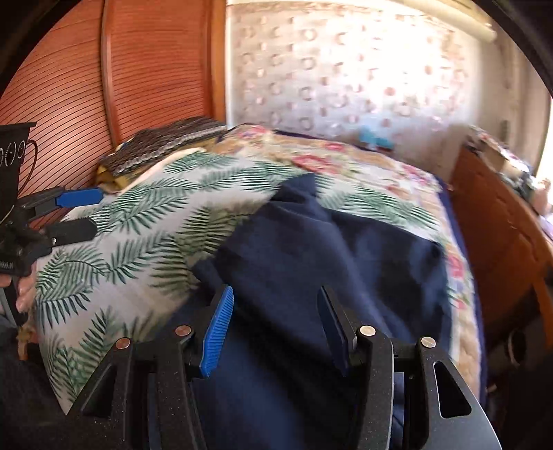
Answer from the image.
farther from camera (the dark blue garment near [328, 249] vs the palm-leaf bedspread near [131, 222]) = palm-leaf bedspread
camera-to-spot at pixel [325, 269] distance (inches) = 6.7
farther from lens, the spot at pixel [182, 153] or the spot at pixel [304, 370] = spot at pixel [182, 153]
